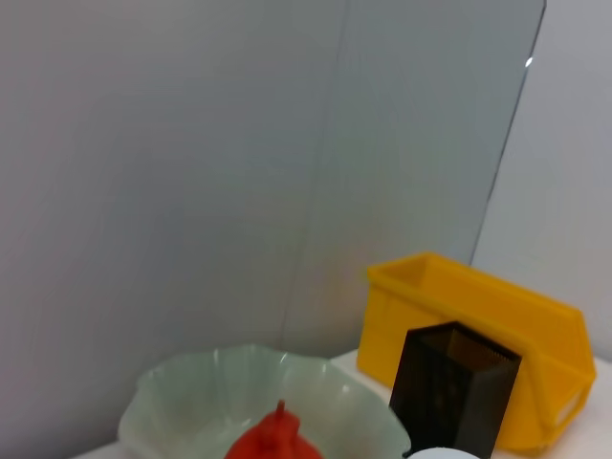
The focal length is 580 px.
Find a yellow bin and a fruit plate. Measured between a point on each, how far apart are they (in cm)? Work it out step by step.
Yellow bin: pixel (478, 306), depth ≈ 66.5 cm
Fruit plate: pixel (191, 392), depth ≈ 48.5 cm
Gap across the image ≈ 29.6 cm
Depth gap = 66.5 − 48.5 = 18.0 cm
Distance = √(gap across the image² + depth gap²) = √(29.6² + 18.0²) = 34.6 cm
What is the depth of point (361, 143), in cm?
63.2
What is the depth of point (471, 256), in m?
0.927
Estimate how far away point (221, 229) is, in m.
0.526
